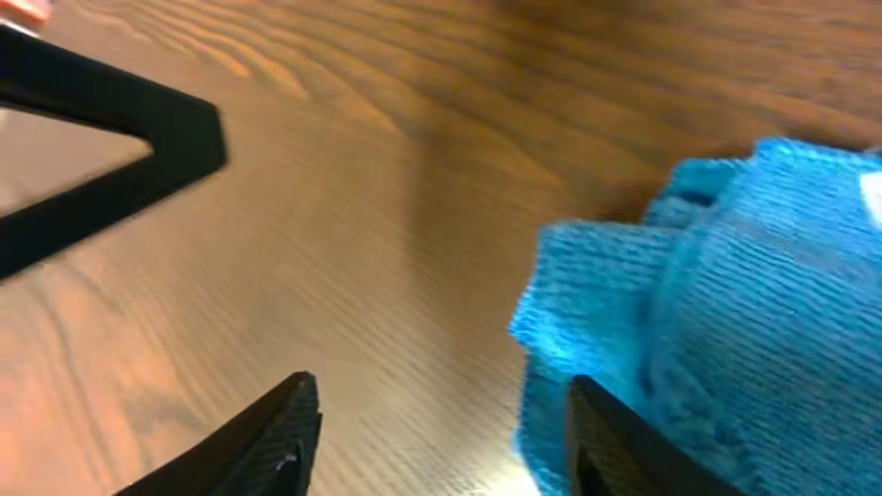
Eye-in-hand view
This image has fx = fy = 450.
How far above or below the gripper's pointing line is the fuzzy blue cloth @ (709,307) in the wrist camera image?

up: 1.6 centimetres

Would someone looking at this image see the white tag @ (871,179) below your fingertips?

no

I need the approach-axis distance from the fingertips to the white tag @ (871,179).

2.9 centimetres

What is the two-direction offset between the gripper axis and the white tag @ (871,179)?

right: 10.1 centimetres, up: 4.2 centimetres

